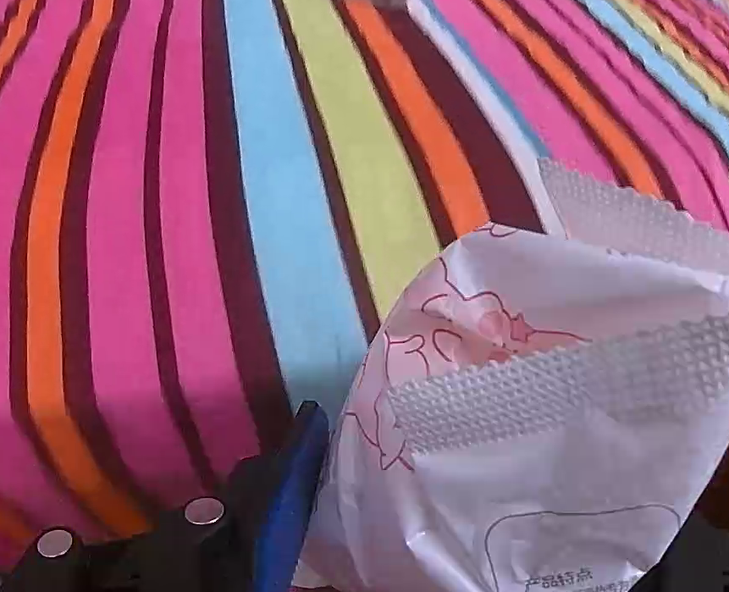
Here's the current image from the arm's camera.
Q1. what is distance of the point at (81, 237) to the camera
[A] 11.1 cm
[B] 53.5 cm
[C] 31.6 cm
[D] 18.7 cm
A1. D

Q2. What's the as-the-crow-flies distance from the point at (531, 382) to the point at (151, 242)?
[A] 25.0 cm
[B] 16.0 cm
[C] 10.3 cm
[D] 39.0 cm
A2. B

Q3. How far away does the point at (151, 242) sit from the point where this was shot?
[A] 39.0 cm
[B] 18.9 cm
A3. B

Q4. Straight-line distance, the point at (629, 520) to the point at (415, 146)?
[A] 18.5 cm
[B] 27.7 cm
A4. A

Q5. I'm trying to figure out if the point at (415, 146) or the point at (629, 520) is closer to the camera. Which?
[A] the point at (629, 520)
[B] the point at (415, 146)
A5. A

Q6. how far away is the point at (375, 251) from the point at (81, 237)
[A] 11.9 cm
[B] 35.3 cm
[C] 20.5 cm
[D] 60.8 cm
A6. A

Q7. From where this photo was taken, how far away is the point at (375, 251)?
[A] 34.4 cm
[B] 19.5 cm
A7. B

